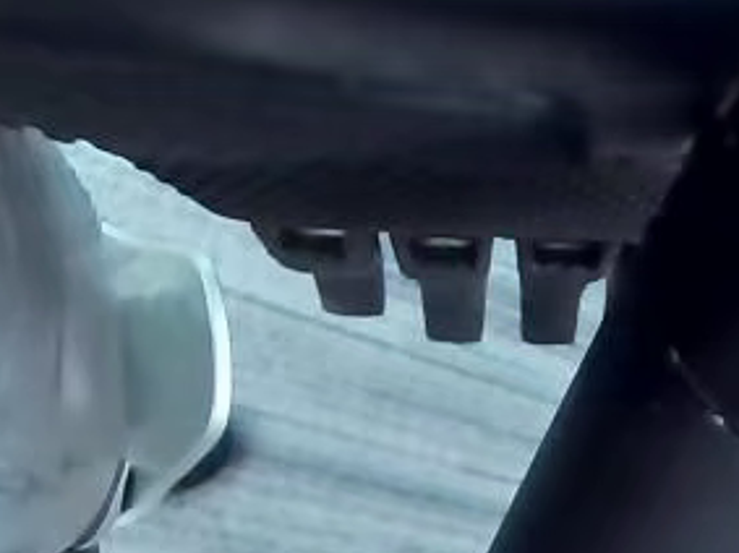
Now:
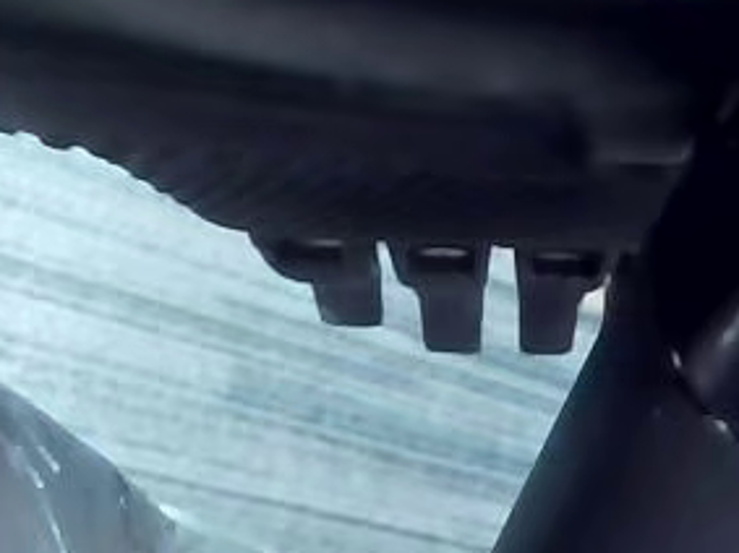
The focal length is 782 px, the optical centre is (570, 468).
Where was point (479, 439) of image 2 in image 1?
hidden
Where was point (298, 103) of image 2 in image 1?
on the gripper
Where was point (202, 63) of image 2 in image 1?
on the gripper
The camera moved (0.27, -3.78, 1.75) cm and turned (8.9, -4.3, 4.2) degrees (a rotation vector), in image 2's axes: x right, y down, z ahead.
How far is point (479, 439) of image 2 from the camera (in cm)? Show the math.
Same point in image 1: hidden, so can't triangulate
Depth ~ 53.2 cm
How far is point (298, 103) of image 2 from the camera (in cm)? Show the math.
Same point in image 1: it moves with the camera, so can't triangulate
Depth ~ 5.0 cm
